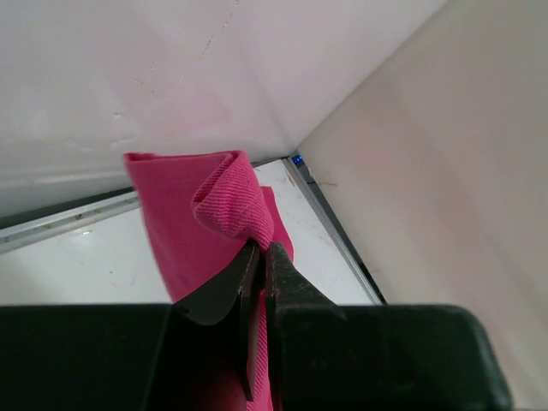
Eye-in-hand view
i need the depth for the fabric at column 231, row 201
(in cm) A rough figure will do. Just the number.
13
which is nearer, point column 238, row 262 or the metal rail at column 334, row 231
point column 238, row 262
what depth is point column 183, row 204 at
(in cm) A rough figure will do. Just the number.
15
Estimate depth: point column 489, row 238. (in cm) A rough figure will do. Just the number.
61
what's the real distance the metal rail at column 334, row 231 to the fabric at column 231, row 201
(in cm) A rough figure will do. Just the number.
68
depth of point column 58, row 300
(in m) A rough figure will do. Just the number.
0.40
